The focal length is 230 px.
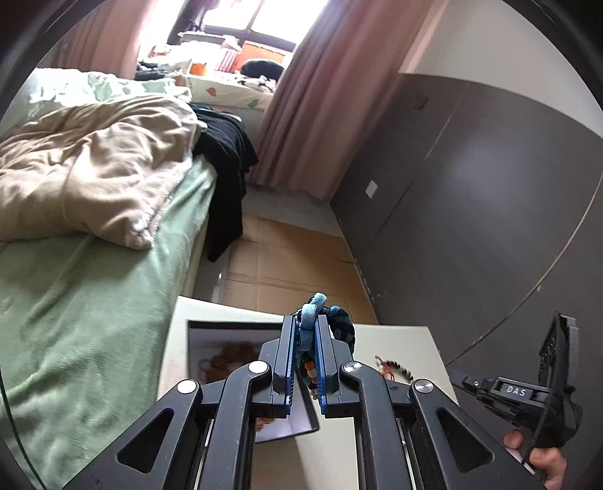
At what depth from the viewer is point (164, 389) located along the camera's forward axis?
175 millimetres

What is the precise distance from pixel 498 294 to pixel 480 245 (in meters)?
0.183

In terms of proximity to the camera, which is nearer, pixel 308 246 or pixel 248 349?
pixel 248 349

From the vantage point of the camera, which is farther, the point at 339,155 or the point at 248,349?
the point at 339,155

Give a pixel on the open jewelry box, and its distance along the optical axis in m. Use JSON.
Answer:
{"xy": [196, 332], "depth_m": 0.195}

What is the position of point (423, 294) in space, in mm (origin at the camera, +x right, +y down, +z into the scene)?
(471, 127, 823)

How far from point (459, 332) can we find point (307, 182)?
1.338m

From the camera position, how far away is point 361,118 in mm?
1241

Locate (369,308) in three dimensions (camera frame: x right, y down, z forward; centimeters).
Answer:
(31.9, 22.5, 107.4)

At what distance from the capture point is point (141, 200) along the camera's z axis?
29.2 centimetres

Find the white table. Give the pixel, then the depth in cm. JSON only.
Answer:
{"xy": [400, 339], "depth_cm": 35.8}

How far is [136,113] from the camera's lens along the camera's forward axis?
0.385 metres

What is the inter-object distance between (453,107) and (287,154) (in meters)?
1.033

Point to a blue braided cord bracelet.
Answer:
(313,307)

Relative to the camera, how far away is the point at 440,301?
0.736 m

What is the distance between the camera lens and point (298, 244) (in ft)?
4.070

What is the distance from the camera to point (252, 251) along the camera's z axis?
1.060m

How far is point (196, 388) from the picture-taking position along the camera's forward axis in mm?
63

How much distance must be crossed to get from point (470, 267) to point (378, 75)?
1245 millimetres

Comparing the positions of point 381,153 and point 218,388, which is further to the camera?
point 381,153
